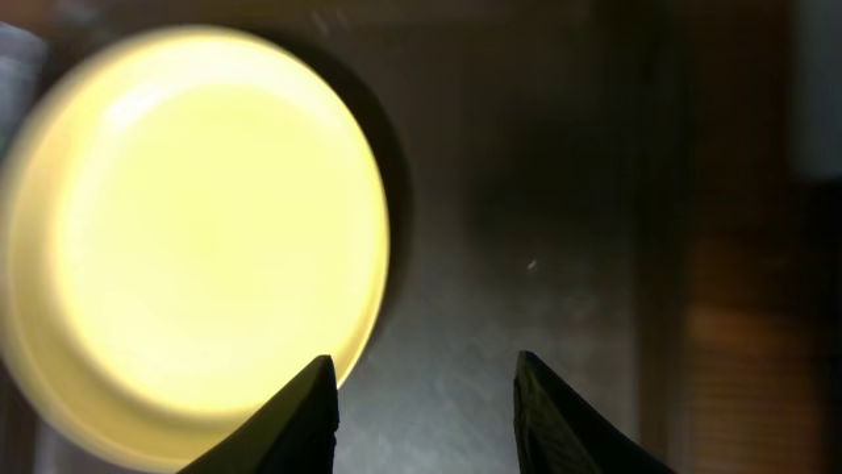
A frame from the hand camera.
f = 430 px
> Should you shift left or right to be lined up with the plate @ (199, 237)?
left
> Distance from the jaw tips to the plate @ (199, 237) along the approach axis? [cm]
11.5
